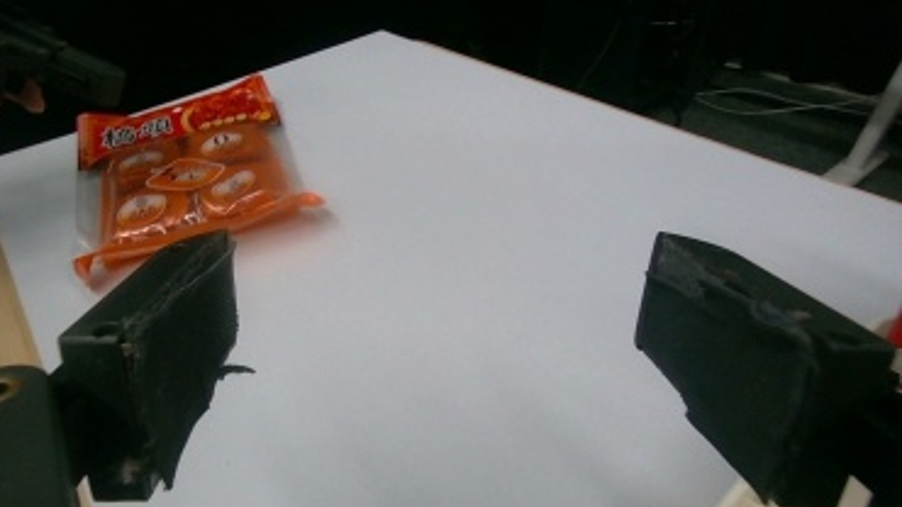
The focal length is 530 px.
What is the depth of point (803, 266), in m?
0.32
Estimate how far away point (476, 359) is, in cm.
28.9
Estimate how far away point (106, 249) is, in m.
0.36
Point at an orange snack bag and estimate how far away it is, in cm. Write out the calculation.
Pixel: (181, 171)
Edge pixels: (78, 203), (280, 132)
Span in the image = √((280 - 78)² + (203 - 132)²) = 214 px
Actual span ≈ 18.2 cm
Distance = focal length · actual span / span in the image = 530 · 18.2 / 214 = 45.1 cm
